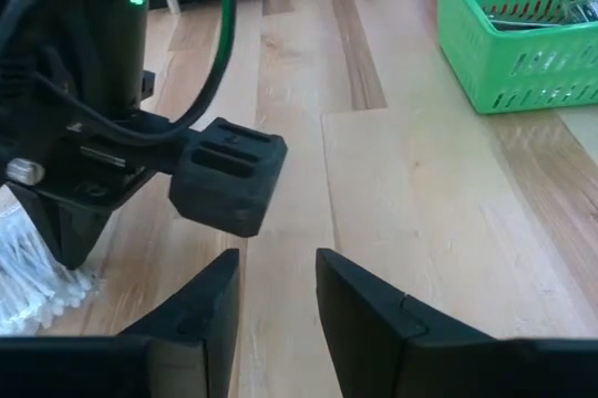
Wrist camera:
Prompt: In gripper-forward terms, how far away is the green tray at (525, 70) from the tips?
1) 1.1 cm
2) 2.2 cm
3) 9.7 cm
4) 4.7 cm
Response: 3

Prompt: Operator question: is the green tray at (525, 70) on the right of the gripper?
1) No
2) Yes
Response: 2

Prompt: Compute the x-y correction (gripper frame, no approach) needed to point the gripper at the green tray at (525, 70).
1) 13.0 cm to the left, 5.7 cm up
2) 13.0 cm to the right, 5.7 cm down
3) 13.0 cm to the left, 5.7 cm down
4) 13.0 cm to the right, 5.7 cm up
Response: 4

